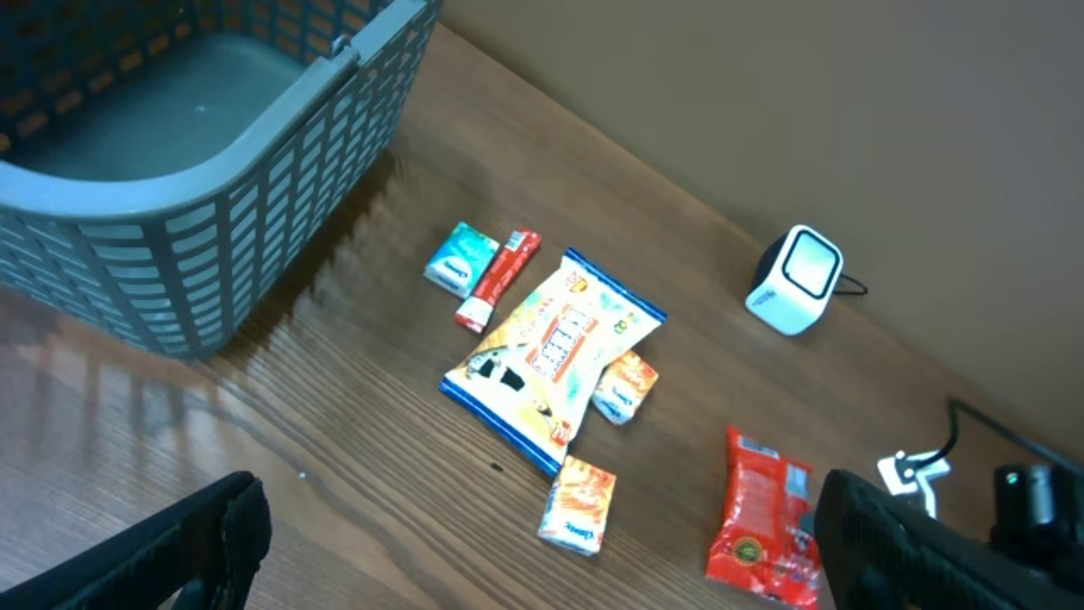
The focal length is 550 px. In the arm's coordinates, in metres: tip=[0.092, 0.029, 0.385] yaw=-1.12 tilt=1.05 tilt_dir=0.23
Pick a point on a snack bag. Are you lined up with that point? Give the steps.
Snack bag: at (525, 380)
Where the gripper would land if lowered vertically: (345, 604)
Error right in the image ≈ 0.131 m
Error up in the image ≈ 0.198 m
Image right, in the arm's axes = (cos(yaw), sin(yaw)) = (cos(-1.12), sin(-1.12)) = (0.436, -0.900)
Image up, in the arm's axes = (-sin(yaw), cos(yaw)) = (0.900, 0.436)
Move = error right * image right + error up * image up = 0.131 * (0.436, -0.900) + 0.198 * (0.900, 0.436) = (0.235, -0.032) m
Goal = tip + move = (0.092, 0.029) + (0.235, -0.032) = (0.327, -0.003) m
Length of the move = sqrt(0.235^2 + (-0.032)^2) = 0.237 m
Lined up (within 0.02 m)? 0.237 >= 0.02, so no
